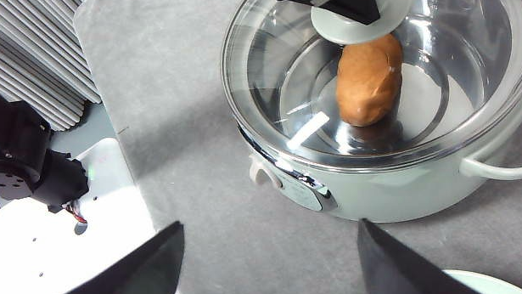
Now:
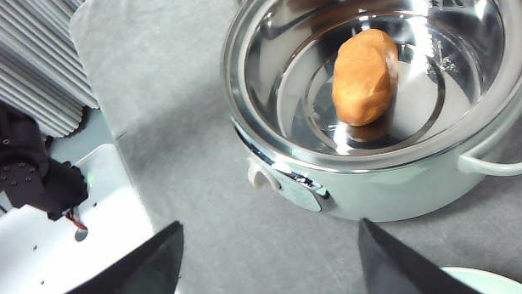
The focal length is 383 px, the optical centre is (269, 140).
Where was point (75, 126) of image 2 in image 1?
[77, 119]
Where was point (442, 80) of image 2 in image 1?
[446, 82]
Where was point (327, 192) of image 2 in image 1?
[328, 191]
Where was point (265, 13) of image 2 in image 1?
[270, 10]
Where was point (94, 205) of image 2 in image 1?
[95, 198]
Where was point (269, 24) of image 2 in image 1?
[274, 21]
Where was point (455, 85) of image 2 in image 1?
[458, 87]
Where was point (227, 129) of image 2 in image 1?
[229, 126]
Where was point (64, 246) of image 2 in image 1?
[63, 239]
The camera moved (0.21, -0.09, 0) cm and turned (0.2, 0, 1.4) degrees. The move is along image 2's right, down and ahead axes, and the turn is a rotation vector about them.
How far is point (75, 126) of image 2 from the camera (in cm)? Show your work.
Same point in image 1: (77, 119)
Lens distortion: small
With the camera's turn undone = (77, 119) rotated by (-0.2, 0, -1.4) degrees = (77, 125)
Shift in x = 77 - 75 = 2 px, too small to triangulate
Depth ≈ 154.2 cm
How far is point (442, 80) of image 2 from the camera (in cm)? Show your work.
Same point in image 1: (446, 82)
Lens distortion: small
With the camera's turn undone = (446, 82) rotated by (-0.2, 0, -1.4) degrees = (444, 79)
Shift in x = 444 - 442 = 2 px, too small to triangulate
Depth ≈ 36.8 cm
